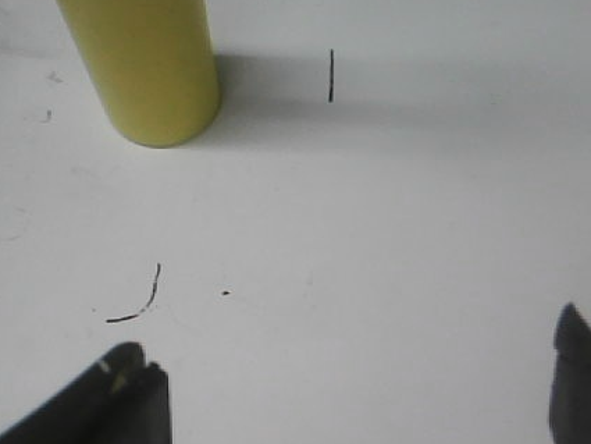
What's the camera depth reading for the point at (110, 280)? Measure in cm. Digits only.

34.6

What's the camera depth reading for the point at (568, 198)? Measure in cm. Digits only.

36.6

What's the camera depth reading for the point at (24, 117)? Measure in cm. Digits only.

38.5

